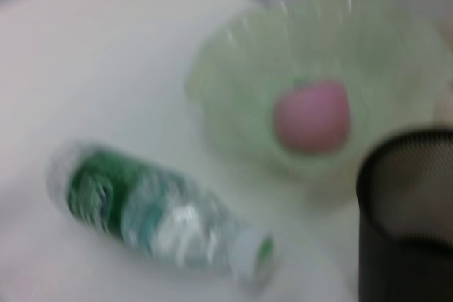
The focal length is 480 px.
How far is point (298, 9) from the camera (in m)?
0.464
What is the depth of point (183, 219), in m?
0.316
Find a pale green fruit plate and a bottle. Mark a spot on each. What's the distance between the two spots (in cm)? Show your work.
Pale green fruit plate: pixel (394, 62), depth ≈ 42.5 cm
Bottle: pixel (152, 206), depth ≈ 31.9 cm
Difference in the image plane ≈ 22.7 cm
Depth difference = 42.5 − 31.9 = 10.6 cm
Distance = √(difference in the image plane² + depth difference²) = √(22.7² + 10.6²) = 25.1 cm
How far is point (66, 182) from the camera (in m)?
0.350
